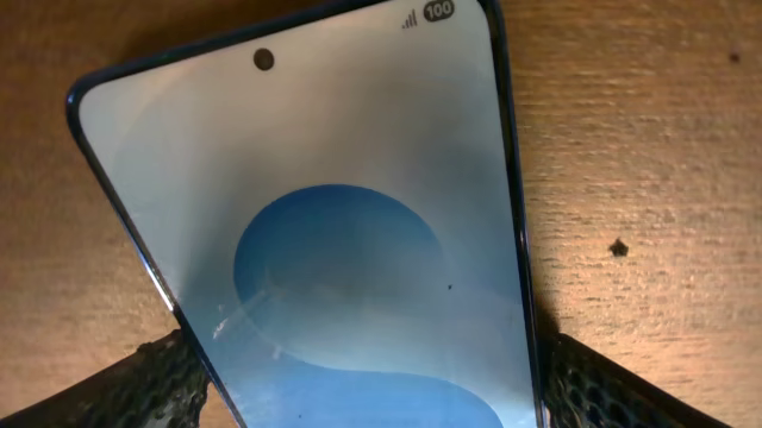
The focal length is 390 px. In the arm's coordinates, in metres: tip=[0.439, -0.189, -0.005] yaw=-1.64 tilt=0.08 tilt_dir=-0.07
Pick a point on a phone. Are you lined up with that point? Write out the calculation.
Phone: pixel (298, 146)
Going straight down, the gripper lands at: (377, 351)
Offset right in the picture ≈ -0.015 m
Offset up in the picture ≈ 0.052 m
Picture right, in the arm's axes = (cos(yaw), sin(yaw)) = (cos(-1.64), sin(-1.64)) = (-0.069, -0.998)
Picture up, in the arm's axes = (-sin(yaw), cos(yaw)) = (0.998, -0.069)
Move = offset right * picture right + offset up * picture up = -0.015 * (-0.069, -0.998) + 0.052 * (0.998, -0.069) = (0.053, 0.011) m
Goal = tip + move = (0.439, -0.189) + (0.053, 0.011) = (0.492, -0.178) m
Length of the move = sqrt(0.053^2 + 0.011^2) = 0.054 m
Lined up (within 0.02 m)? 0.054 >= 0.02, so no
